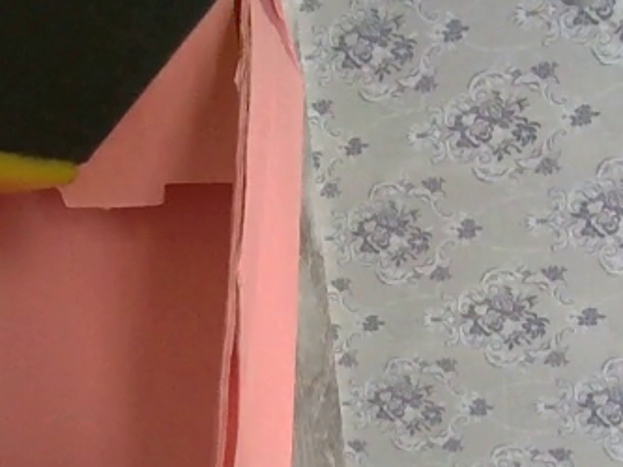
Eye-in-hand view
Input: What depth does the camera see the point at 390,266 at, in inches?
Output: 19.1
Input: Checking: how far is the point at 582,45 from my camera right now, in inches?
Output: 17.2
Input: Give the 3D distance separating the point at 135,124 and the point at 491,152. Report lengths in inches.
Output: 14.0
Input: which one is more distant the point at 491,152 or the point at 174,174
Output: point at 491,152
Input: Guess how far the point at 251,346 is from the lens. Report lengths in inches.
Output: 4.1
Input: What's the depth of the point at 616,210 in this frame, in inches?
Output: 17.4
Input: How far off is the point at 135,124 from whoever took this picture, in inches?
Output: 5.1
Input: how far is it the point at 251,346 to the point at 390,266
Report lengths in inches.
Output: 15.2
